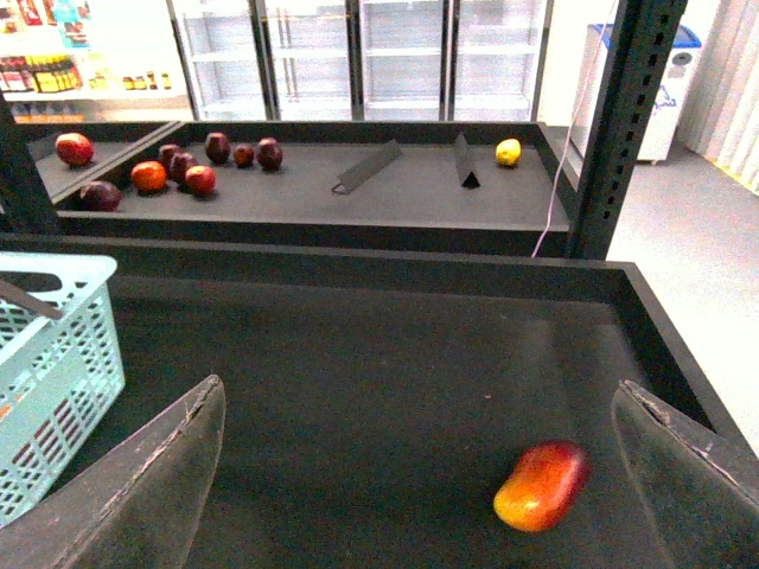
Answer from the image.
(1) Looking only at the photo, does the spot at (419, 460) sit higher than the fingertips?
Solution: No.
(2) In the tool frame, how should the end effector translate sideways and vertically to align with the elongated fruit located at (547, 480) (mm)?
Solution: Shift 154 millimetres right and 319 millimetres down.
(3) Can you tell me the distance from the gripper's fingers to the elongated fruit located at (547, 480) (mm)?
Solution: The gap is 421 millimetres.
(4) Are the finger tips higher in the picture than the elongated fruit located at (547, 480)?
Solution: Yes.
